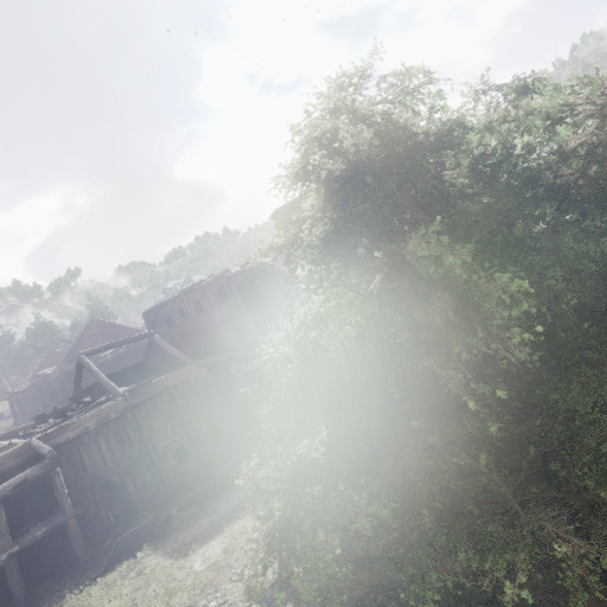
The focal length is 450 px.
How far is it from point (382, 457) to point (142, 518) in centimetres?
1866

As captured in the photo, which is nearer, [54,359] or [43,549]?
[43,549]

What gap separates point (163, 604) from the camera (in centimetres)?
1442

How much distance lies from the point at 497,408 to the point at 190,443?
21.4 metres

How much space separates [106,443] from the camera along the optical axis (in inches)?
892

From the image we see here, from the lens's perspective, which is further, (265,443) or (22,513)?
(265,443)

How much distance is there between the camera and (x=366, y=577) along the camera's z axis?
1238cm

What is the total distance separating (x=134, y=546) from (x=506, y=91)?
2111 cm

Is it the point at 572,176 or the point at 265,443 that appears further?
the point at 265,443

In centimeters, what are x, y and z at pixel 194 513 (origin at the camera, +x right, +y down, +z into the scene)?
(-499, 927, 2070)

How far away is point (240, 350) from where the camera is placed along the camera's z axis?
97.9 feet

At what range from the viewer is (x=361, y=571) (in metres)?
13.0

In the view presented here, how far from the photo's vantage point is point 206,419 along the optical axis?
26.5 meters

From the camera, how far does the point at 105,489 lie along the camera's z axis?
27924 millimetres

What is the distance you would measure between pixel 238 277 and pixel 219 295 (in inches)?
84.3

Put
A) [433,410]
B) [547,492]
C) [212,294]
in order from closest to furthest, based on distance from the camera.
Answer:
[547,492] → [433,410] → [212,294]

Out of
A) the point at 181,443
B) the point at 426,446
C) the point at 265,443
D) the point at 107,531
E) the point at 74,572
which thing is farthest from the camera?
the point at 265,443

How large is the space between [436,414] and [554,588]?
569 cm

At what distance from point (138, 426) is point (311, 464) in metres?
19.6

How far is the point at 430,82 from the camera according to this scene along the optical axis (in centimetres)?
527

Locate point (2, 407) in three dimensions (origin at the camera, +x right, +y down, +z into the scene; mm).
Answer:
(-41241, 14001, 59999)

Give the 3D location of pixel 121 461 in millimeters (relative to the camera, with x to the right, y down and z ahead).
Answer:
(-9272, 7900, 22895)

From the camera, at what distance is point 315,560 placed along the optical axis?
214 inches
